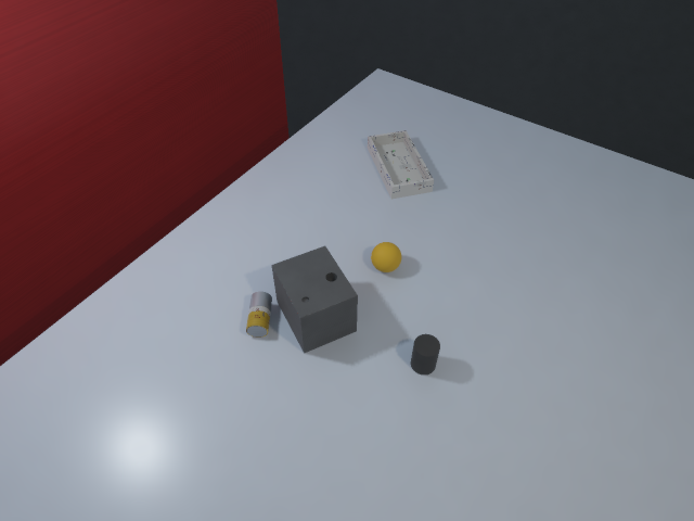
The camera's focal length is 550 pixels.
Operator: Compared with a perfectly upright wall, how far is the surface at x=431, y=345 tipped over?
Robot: around 90°
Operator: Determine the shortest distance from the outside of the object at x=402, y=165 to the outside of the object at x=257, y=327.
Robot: around 10 in
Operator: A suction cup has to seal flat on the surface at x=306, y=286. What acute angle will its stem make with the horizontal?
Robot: around 90°
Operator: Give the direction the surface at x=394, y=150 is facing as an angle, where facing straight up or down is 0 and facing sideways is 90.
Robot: around 0°
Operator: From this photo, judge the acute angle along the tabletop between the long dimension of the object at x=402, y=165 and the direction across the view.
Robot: around 75°
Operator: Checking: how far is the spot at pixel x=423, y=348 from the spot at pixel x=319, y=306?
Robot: around 5 in
